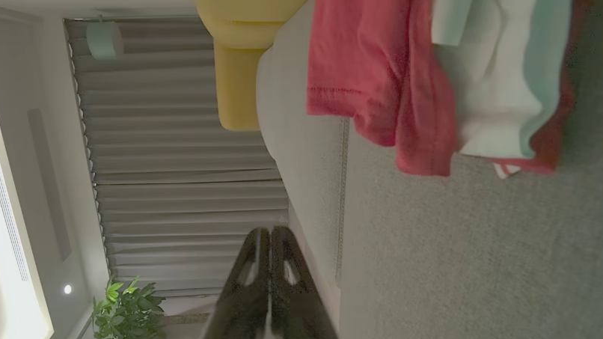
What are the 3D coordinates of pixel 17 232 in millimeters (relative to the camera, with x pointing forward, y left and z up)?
(2727, 2300, -498)

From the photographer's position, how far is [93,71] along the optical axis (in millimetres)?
3354

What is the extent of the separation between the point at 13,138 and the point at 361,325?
3.445 meters

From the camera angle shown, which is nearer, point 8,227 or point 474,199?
point 474,199

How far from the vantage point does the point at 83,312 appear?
3.697 m

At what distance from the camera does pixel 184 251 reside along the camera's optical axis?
390.8 cm

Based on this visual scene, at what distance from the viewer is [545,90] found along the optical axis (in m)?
0.121

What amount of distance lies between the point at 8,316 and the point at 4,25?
91.18 inches

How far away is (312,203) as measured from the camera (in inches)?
28.06

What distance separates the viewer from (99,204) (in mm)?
3648

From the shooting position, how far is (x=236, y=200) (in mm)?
3851

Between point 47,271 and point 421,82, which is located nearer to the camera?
point 421,82

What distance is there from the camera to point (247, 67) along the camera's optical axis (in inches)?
106.32

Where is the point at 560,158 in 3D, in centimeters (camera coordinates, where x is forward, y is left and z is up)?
(13.7, -9.0, 0.4)

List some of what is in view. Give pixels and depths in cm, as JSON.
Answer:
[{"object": "garment", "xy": [447, 46], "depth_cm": 14.7}]

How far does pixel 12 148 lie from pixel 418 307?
137.58 inches

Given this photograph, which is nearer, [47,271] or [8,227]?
[8,227]

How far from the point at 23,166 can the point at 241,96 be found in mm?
1941
